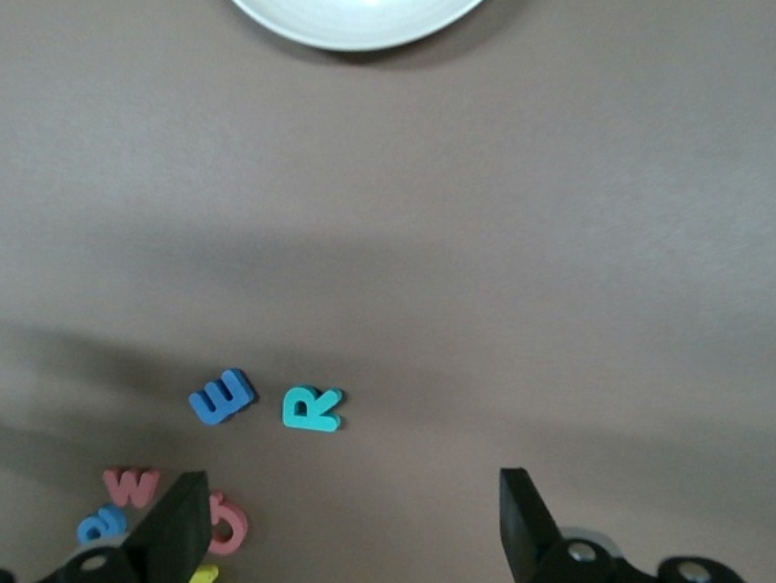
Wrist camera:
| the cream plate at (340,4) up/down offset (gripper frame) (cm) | up: 20.2 |
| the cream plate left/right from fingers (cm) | left: 1.6 |
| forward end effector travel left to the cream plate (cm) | 15.4 |
